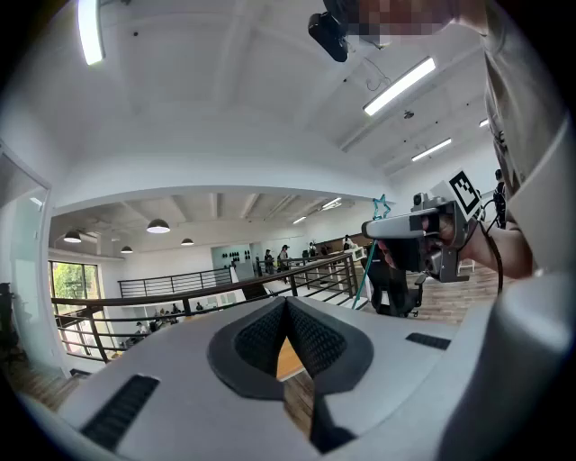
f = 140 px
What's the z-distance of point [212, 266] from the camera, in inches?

222.9 inches

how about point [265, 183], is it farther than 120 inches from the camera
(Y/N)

N

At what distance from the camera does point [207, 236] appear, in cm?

568.9 centimetres

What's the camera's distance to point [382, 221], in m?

0.160 metres

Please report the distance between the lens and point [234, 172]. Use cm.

153.0 centimetres

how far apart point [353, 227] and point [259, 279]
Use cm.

508.4 centimetres

